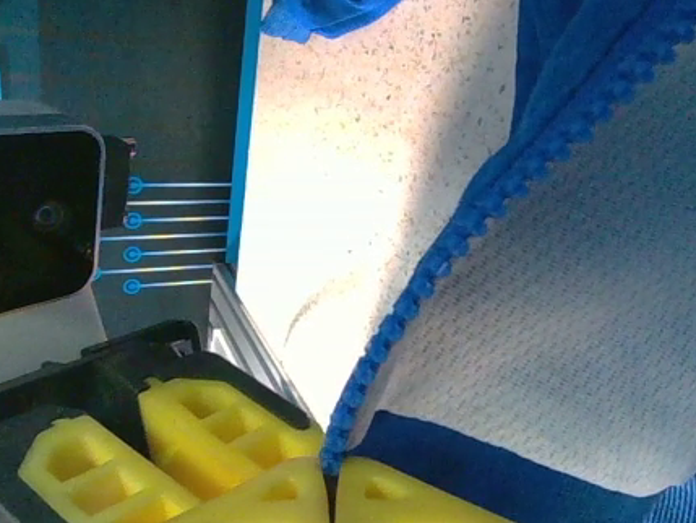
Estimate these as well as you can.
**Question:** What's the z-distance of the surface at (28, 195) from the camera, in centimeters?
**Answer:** Somewhere near 13.2 centimeters.

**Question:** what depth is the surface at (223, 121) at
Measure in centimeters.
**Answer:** Somewhere near 60.8 centimeters.

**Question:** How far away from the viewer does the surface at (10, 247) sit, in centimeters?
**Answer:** 13.3 centimeters, roughly.

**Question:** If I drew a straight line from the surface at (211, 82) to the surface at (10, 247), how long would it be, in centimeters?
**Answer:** Roughly 48.6 centimeters.

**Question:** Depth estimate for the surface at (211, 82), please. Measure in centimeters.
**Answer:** Around 58.7 centimeters.

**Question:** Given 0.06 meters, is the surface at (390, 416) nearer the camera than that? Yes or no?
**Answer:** no

